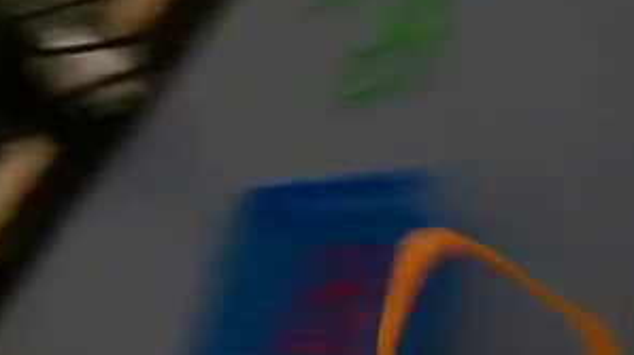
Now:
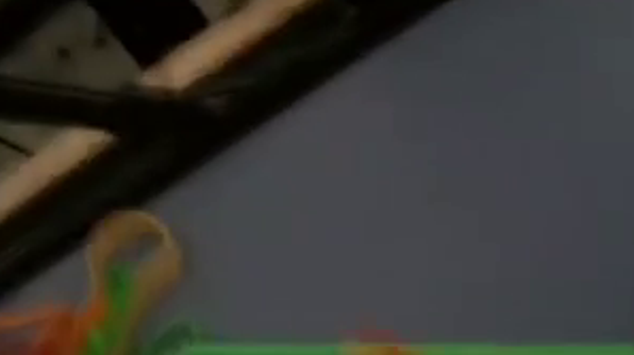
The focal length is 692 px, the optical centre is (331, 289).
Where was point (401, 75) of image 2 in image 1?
[106, 207]
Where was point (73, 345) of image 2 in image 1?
out of view
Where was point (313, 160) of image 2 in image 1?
[69, 282]
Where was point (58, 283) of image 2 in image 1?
out of view
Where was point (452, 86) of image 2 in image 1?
[132, 213]
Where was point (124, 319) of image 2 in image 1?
out of view
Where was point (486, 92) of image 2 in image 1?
[149, 216]
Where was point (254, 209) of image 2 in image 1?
[43, 326]
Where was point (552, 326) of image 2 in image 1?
out of view
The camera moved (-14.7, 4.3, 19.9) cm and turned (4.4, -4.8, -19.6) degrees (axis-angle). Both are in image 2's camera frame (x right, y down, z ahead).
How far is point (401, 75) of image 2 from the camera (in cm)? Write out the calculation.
In image 1: (106, 207)
Lens distortion: small
With the camera's turn undone = (106, 207) rotated by (-4.4, 4.8, 19.6) degrees = (199, 202)
Disparity in x = 199 − 401 = -202 px
Pixels from centre = 199 − 331 = -132 px
Depth = (focal length × move right − pixels from centre × move ahead) / disparity = (692 × (-14.7) − (-132) × 19.9) / (-202) = (-10172.4 − (-2626.8)) / (-202) = -7545.6 / (-202) = 37.4 cm
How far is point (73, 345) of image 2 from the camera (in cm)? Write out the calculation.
In image 1: out of view, so can't triangulate
Depth by eye ≈ 34.9 cm
